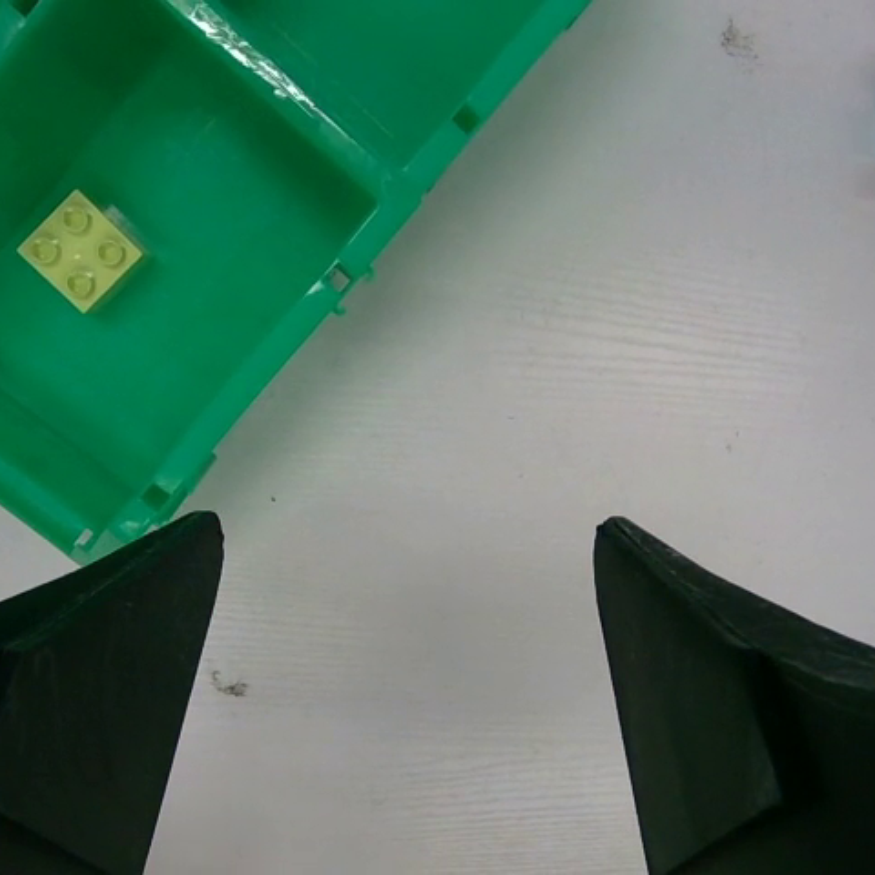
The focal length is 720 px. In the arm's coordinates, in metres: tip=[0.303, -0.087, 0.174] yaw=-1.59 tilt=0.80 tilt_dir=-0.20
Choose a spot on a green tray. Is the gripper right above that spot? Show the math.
Green tray: pixel (259, 141)
Spot straight below the gripper: (348, 450)
Offset right in the image ≈ -0.034 m
Offset up in the image ≈ 0.121 m
Image right, in the arm's axes = (cos(yaw), sin(yaw)) = (cos(-1.59), sin(-1.59)) = (-0.019, -1.000)
Image up, in the arm's axes = (-sin(yaw), cos(yaw)) = (1.000, -0.019)
Move = offset right · image right + offset up · image up = -0.034 · (-0.019, -1.000) + 0.121 · (1.000, -0.019) = (0.122, 0.032) m
Target = tip + move = (0.303, -0.087) + (0.122, 0.032) = (0.425, -0.055) m
Length of the move = √(0.122² + 0.032²) = 0.126 m
Lined up (within 0.02 m)? 0.126 ≥ 0.02, so no
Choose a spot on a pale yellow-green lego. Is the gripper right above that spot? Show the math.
Pale yellow-green lego: pixel (77, 250)
Spot straight below the gripper: (348, 450)
Offset right in the image ≈ -0.099 m
Offset up in the image ≈ 0.076 m
Image right, in the arm's axes = (cos(yaw), sin(yaw)) = (cos(-1.59), sin(-1.59)) = (-0.019, -1.000)
Image up, in the arm's axes = (-sin(yaw), cos(yaw)) = (1.000, -0.019)
Move = offset right · image right + offset up · image up = -0.099 · (-0.019, -1.000) + 0.076 · (1.000, -0.019) = (0.078, 0.098) m
Target = tip + move = (0.303, -0.087) + (0.078, 0.098) = (0.381, 0.011) m
Length of the move = √(0.078² + 0.098²) = 0.125 m
Lined up (within 0.02 m)? 0.125 ≥ 0.02, so no
